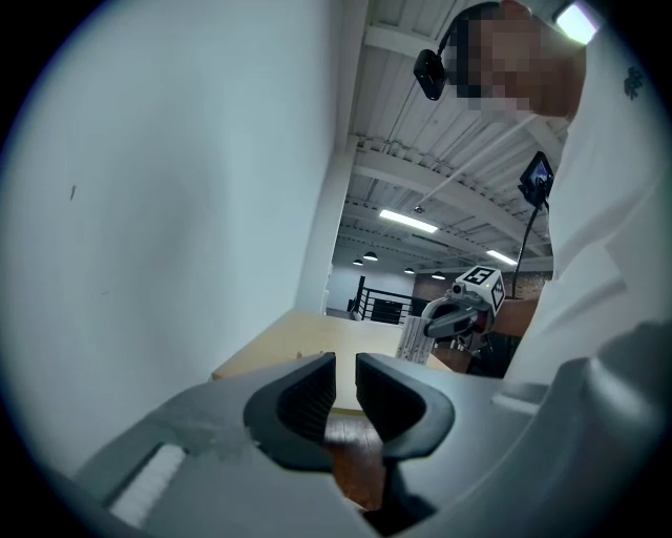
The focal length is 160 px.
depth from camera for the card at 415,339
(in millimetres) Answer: About 229 millimetres from the camera.
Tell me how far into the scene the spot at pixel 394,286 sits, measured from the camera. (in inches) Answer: 149.4 inches from the camera.
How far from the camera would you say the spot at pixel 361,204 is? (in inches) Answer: Around 128.9 inches.
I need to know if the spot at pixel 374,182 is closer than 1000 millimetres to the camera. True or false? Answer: false
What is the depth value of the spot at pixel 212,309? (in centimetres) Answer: I'd estimate 37.1 centimetres.
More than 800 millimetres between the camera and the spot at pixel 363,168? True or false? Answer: true
